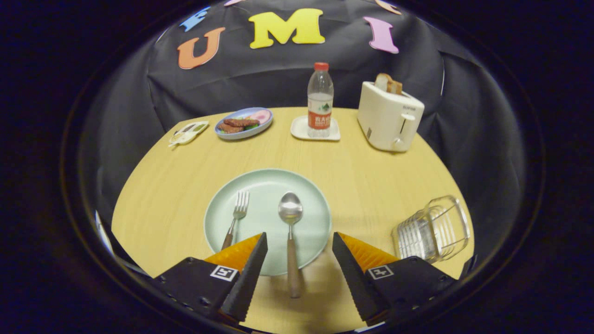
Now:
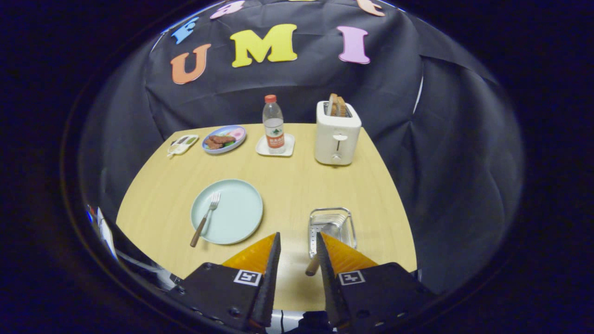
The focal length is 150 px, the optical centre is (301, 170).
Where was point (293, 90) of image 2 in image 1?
hidden
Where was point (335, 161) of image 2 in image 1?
[396, 146]
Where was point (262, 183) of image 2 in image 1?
[313, 175]
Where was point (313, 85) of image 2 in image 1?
[343, 69]
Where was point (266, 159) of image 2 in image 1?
[306, 144]
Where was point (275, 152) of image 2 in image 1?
[318, 135]
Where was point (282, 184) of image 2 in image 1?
[341, 174]
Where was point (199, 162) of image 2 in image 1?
[211, 151]
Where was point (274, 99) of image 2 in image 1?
[326, 67]
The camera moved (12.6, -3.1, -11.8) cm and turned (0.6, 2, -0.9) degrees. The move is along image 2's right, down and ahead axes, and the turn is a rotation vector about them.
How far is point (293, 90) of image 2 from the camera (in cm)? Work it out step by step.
In image 1: hidden, so can't triangulate
Depth by eye ≈ 67.6 cm
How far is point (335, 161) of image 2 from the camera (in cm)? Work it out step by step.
In image 1: (396, 146)
Lens distortion: too large to triangulate
Depth by eye ≈ 44.9 cm
